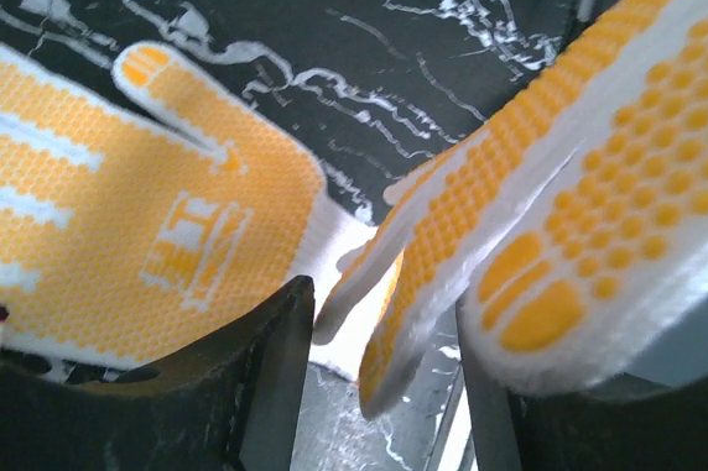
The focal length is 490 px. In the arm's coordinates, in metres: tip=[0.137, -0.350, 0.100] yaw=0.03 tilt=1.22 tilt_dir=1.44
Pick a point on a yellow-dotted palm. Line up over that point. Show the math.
Yellow-dotted palm: pixel (631, 179)
Where the gripper would land: (384, 288)
Offset right in the picture ~ -0.005 m, after correcting for the viewing angle (in raw pixels, the point is right of the landing spot)
Offset up in the picture ~ -0.003 m
Picture right, in the arm's axes = (cos(yaw), sin(yaw)) = (cos(0.03), sin(0.03)) = (1.000, 0.030)
Picture up, in the arm's axes = (-sin(yaw), cos(yaw)) = (-0.030, 1.000)
Move = offset right * picture right + offset up * picture up = -0.005 * (1.000, 0.030) + (-0.003) * (-0.030, 1.000) = (-0.005, -0.003) m
Target = tip + move = (0.137, -0.350) + (-0.005, -0.003) = (0.132, -0.353) m
Length of the move = sqrt((-0.005)**2 + (-0.003)**2) = 0.006 m
Lined up already (within 0.02 m)? 0.006 < 0.02, so yes
